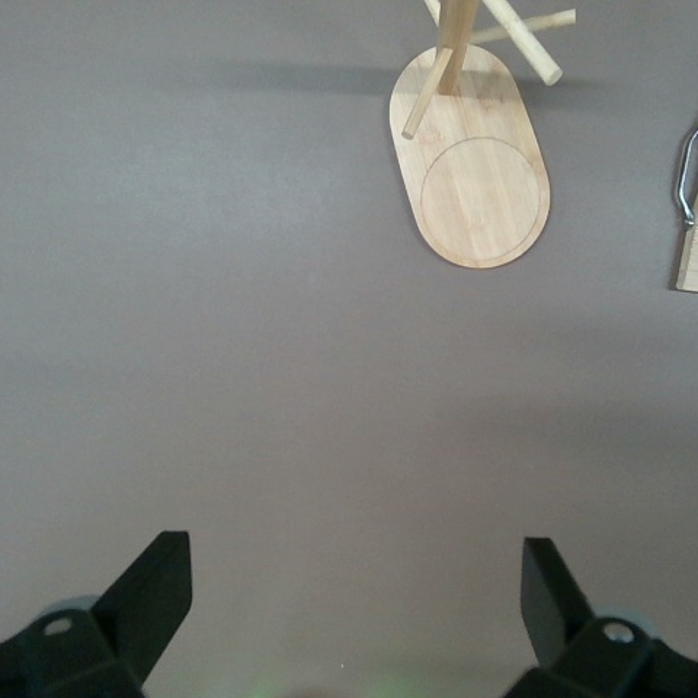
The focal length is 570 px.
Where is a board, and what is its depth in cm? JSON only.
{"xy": [473, 170], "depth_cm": 55.9}
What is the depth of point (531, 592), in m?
0.142
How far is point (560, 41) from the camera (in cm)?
54.2
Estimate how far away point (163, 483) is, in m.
0.642
